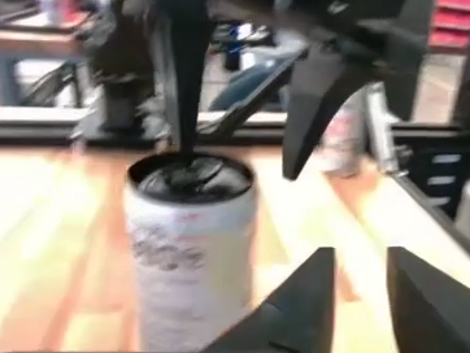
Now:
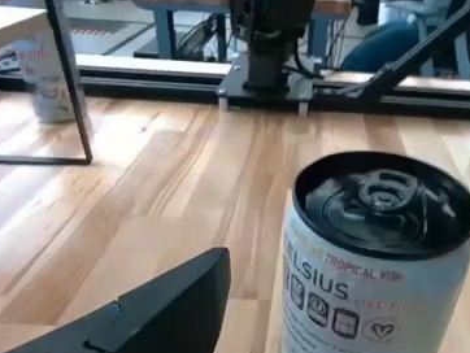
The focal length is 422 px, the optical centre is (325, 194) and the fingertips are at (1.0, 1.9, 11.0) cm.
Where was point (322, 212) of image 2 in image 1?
[151, 188]
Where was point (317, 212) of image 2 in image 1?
[147, 188]
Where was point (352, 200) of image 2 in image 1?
[172, 177]
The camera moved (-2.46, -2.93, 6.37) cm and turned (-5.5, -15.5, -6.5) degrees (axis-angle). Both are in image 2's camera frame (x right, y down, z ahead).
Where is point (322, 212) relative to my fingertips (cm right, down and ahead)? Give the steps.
Same point in image 1: (151, 188)
Lens distortion: small
Without the rotation = (151, 188) rotated by (5.5, 15.5, 6.5) degrees = (277, 137)
Parallax in y = 137 − 212 = -75 px
Pixels from centre = 137 − 194 = -57 px
Depth = (focal length × move down − pixels from centre × move ahead) ÷ parallax = (422 × (-2.93) − (-57) × 6.37) ÷ (-75) = (-1236.46 − (-363.09)) ÷ (-75) = -873.37 ÷ (-75) = 11.6 cm
Right of the camera = (x − centre x) × depth ÷ focal length = (322 − 325) × 11.6 ÷ 422 = -0.1 cm
Down from the camera = (y − centre y) × depth ÷ focal length = (212 − 194) × 11.6 ÷ 422 = 0.5 cm
From the fingertips = (right, down, depth) − fingertips = (-0.1, 0.5, 11.6) − (1.0, 1.9, 11.0) = (-1.1, -1.4, 0.6) cm
Would closing now pinch that exact spot? maybe
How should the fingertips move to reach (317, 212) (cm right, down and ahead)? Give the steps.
Same point in image 1: (147, 188)
Lens distortion: small
Without the rotation = (147, 188) rotated by (5.5, 15.5, 6.5) degrees = (273, 136)
Parallax in y = 136 − 212 = -76 px
Pixels from centre = 136 − 194 = -58 px
Depth = (focal length × move down − pixels from centre × move ahead) ÷ parallax = (422 × (-2.93) − (-58) × 6.37) ÷ (-76) = (-1236.46 − (-369.46)) ÷ (-76) = -867 ÷ (-76) = 11.4 cm
Right of the camera = (x − centre x) × depth ÷ focal length = (317 − 325) × 11.4 ÷ 422 = -0.2 cm
Down from the camera = (y − centre y) × depth ÷ focal length = (212 − 194) × 11.4 ÷ 422 = 0.5 cm
From the fingertips = (right, down, depth) − fingertips = (-0.2, 0.5, 11.4) − (1.0, 1.9, 11.0) = (-1.2, -1.4, 0.4) cm
Would closing now pinch that exact spot? maybe
